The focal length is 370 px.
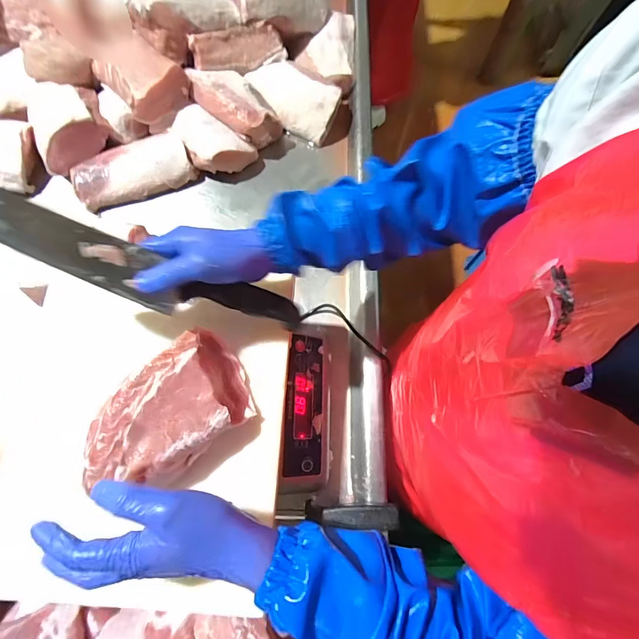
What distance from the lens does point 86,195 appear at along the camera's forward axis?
2.036 ft

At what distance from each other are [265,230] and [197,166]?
0.385 metres

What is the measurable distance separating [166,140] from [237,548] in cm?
65.3

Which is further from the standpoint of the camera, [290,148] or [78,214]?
[290,148]

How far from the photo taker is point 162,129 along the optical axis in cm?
66.6

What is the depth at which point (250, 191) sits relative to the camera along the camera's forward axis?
665 mm

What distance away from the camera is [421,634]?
26.4cm

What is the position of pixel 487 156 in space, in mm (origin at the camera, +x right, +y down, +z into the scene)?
(137, -133, 300)

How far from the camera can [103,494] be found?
10.38 inches

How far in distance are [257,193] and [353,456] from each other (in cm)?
47.4

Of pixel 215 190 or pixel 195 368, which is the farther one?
pixel 215 190

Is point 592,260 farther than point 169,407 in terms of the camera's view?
No

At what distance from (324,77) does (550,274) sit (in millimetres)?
657

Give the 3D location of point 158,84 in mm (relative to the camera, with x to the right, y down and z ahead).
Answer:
(-263, -385, 602)

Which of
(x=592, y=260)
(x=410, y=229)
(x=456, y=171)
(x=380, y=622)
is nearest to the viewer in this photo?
(x=592, y=260)

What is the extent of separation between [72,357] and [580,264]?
565 mm

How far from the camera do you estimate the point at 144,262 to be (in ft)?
1.108

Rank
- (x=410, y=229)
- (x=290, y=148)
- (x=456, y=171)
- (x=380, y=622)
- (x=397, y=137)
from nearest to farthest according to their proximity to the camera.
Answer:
(x=380, y=622)
(x=456, y=171)
(x=410, y=229)
(x=290, y=148)
(x=397, y=137)

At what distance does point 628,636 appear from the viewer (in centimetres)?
15.4

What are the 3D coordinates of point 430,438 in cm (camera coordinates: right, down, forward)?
(9.9, 10.6, 33.0)

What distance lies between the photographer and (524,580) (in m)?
0.211

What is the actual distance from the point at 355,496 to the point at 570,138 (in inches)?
18.30

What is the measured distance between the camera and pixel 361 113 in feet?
2.257
